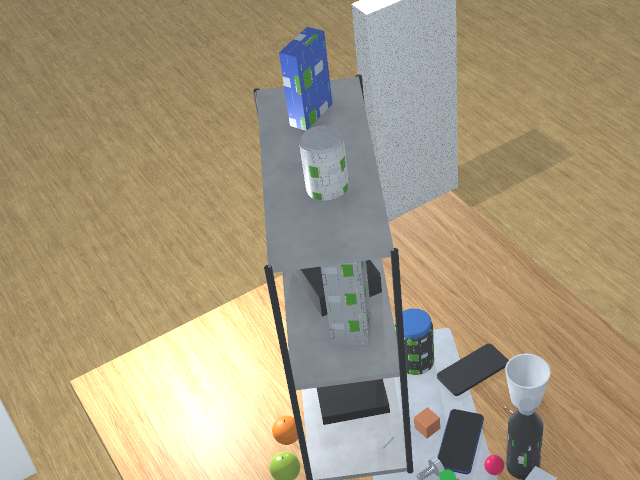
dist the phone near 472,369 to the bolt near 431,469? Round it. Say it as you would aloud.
One foot
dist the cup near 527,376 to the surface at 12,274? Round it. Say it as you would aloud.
Seven feet
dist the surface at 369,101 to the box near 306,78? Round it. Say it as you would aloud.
Five feet
